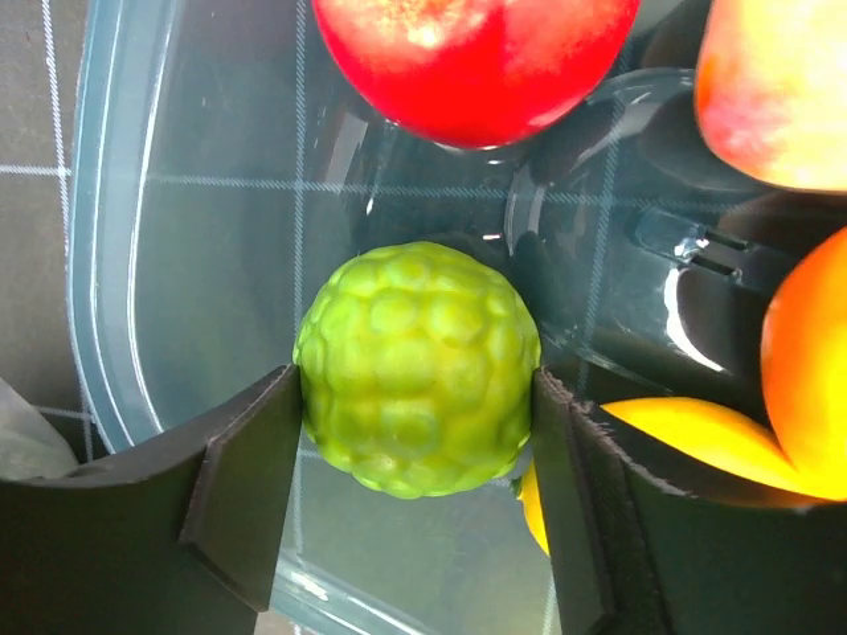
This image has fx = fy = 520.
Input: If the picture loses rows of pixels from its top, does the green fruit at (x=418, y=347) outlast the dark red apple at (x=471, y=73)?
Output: yes
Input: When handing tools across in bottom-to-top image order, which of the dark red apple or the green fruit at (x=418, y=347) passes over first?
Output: the green fruit
